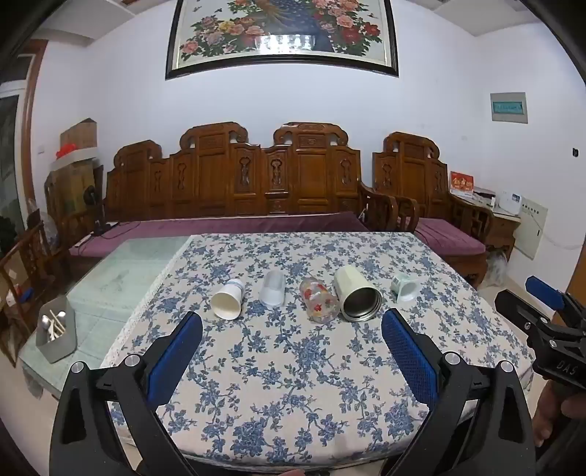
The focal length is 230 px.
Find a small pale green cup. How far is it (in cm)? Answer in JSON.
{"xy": [404, 287], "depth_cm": 50.8}
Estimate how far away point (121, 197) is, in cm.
147.3
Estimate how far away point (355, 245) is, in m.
0.826
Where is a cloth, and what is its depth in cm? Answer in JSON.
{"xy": [293, 384], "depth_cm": 32.8}
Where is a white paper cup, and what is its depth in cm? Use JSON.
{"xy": [227, 300], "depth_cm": 45.8}
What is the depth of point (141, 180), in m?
1.456
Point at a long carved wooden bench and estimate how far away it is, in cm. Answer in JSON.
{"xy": [234, 175], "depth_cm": 148.8}
